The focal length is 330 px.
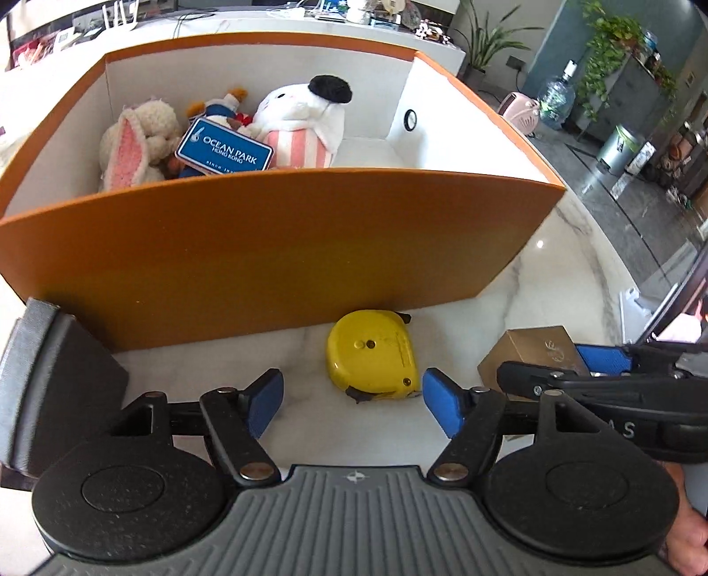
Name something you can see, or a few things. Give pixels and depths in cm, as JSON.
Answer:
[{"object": "blue Ocean Park tin", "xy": [224, 148], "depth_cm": 18.7}, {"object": "orange box", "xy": [265, 247], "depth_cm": 13.2}, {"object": "yellow tape measure", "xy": [373, 356], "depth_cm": 18.2}]

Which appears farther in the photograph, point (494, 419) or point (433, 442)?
point (433, 442)

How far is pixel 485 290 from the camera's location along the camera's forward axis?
0.26 metres

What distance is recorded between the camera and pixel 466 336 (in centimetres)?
22.9

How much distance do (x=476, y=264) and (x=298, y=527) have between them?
0.19 metres

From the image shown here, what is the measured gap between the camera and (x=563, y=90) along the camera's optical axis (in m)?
1.67

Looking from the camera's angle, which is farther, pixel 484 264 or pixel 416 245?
pixel 484 264

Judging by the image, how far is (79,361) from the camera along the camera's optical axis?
0.335 ft

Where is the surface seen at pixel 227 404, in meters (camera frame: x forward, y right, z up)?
(0.088, -0.037, -0.032)

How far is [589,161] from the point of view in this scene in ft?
6.06

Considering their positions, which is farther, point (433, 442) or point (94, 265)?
point (433, 442)

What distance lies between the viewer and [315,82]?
0.22 m

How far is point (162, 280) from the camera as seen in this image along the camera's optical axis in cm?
12.4

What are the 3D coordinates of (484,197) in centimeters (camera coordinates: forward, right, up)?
(14.5, 6.2, 4.7)

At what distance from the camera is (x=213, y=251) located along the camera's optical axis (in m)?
0.12

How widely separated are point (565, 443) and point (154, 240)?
142 millimetres

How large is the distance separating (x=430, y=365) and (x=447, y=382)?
94 mm

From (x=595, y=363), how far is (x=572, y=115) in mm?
2819
